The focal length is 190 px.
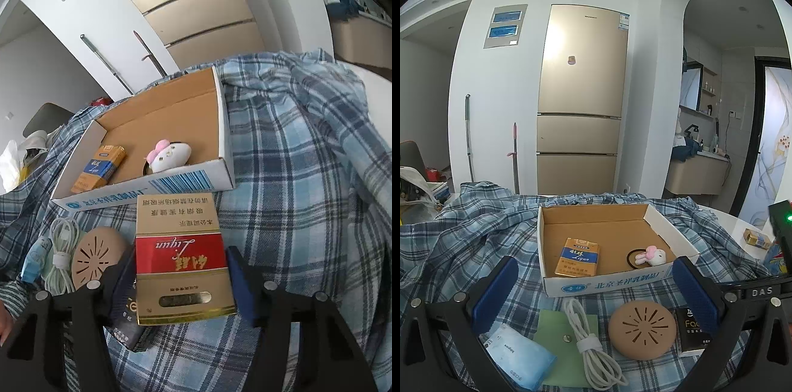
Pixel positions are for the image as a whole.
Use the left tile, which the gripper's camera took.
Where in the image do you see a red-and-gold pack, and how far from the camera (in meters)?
(181, 259), 0.104 meters

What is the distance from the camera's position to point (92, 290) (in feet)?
0.216

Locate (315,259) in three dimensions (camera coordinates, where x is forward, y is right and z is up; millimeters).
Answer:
(99, 79, -41)

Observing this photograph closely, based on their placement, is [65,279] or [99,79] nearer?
[65,279]

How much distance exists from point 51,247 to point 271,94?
38.7 cm

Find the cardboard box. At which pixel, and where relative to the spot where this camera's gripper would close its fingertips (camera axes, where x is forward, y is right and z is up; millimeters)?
(224, 120), offset (22, 36, 105)

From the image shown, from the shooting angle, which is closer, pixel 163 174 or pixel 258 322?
pixel 258 322

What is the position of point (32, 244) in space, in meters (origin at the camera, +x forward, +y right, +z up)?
(0.252, -0.323, -0.096)

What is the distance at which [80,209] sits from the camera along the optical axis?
0.218 m

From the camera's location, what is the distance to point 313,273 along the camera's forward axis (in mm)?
95

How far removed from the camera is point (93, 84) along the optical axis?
101.05 inches

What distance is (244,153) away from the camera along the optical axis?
170 millimetres

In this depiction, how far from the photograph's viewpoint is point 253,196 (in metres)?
0.146

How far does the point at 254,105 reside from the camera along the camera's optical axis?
0.201 meters

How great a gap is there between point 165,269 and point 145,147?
0.180 meters

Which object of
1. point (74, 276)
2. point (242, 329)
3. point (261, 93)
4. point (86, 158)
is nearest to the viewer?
point (242, 329)

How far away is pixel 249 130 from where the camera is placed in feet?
0.598

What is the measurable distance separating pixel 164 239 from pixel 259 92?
0.712ft

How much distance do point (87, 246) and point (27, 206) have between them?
0.277 m
